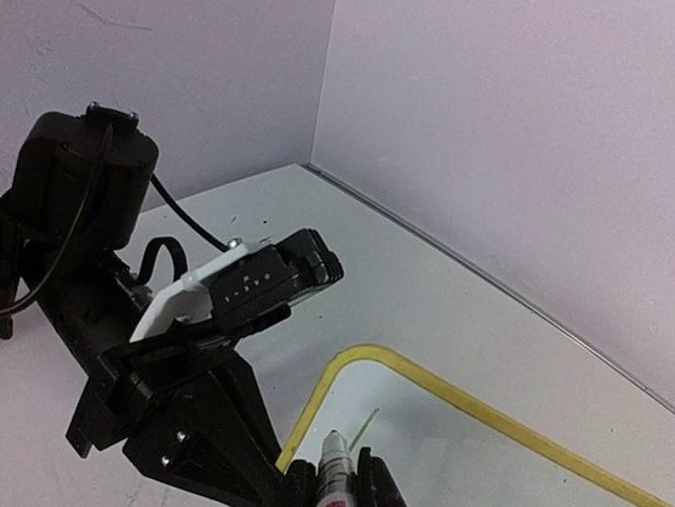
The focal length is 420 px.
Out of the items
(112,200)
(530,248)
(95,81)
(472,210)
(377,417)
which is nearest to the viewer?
(377,417)

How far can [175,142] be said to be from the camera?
563mm

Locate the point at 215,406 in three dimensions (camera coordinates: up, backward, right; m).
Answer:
(-0.066, -0.168, -0.053)

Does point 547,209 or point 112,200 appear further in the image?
point 547,209

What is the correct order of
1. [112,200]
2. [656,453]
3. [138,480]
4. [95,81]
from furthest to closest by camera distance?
[95,81] → [656,453] → [138,480] → [112,200]

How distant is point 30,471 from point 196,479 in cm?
21.2

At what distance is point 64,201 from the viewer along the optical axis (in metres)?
0.17

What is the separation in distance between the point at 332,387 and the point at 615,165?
0.46 metres

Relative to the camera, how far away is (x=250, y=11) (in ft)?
1.75

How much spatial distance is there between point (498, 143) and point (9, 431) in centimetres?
64.9

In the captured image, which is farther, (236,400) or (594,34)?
(594,34)

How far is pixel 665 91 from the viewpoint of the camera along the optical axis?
34.8 cm

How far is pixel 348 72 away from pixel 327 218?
0.27 metres

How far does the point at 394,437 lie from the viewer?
15.5 cm

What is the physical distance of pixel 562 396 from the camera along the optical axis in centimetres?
40.9

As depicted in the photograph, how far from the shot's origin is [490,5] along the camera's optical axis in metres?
0.46

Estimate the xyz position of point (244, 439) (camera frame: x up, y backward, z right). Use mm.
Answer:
(-82, -169, -41)

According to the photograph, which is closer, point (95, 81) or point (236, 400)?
point (236, 400)

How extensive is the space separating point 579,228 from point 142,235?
1.887ft

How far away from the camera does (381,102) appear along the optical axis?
645mm

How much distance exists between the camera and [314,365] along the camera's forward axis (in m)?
0.40

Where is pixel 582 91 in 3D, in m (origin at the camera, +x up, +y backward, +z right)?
(0.198, -0.422, 0.296)

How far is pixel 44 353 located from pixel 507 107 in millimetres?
617
